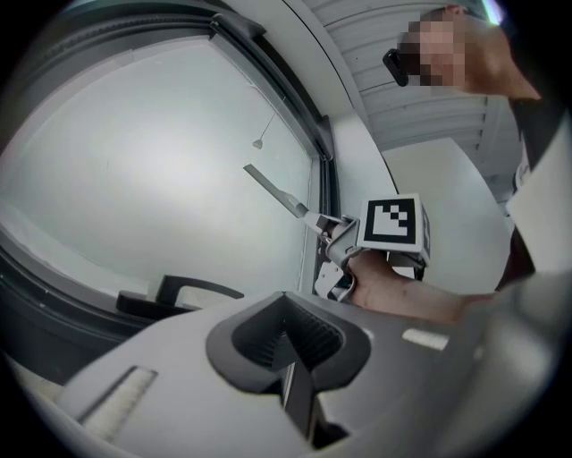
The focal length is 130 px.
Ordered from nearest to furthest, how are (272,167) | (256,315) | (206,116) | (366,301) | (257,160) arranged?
(256,315) < (366,301) < (206,116) < (257,160) < (272,167)

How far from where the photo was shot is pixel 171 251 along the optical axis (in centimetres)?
16.1

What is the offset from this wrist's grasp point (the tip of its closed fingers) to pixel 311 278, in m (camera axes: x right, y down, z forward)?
(0.076, 0.105, 0.306)

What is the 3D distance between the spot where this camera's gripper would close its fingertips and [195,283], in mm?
138

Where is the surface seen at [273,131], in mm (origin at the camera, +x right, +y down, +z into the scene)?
(-41, -357, 431)

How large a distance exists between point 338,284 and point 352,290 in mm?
19

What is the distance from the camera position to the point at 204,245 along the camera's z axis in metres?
0.205

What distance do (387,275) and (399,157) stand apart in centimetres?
66.4

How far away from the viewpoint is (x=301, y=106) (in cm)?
43.0

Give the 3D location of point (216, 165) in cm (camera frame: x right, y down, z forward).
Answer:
(-13.8, -13.0, 24.1)

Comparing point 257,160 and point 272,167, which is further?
point 272,167

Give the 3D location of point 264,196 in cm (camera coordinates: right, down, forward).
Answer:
(-5.3, -8.8, 34.8)

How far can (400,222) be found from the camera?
0.104m

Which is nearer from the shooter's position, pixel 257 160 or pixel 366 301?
pixel 366 301

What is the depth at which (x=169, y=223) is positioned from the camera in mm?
163

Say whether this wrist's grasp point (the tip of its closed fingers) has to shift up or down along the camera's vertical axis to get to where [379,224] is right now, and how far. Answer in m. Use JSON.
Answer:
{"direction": "up", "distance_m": 0.059}

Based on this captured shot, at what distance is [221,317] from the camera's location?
0.215ft

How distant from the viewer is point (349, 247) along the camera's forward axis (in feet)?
0.442

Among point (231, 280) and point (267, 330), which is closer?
point (267, 330)

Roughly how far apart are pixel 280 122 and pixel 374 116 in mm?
1363

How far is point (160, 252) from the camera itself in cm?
14.8

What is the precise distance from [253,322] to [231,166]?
0.974ft

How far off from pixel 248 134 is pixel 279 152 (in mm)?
142

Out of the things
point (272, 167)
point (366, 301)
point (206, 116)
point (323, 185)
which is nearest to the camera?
point (366, 301)

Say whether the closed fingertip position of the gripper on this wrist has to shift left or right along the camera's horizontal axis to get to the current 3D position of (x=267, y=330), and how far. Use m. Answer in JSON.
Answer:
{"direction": "left", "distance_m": 0.020}

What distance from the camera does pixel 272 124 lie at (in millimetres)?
429

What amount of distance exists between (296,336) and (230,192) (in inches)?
10.43
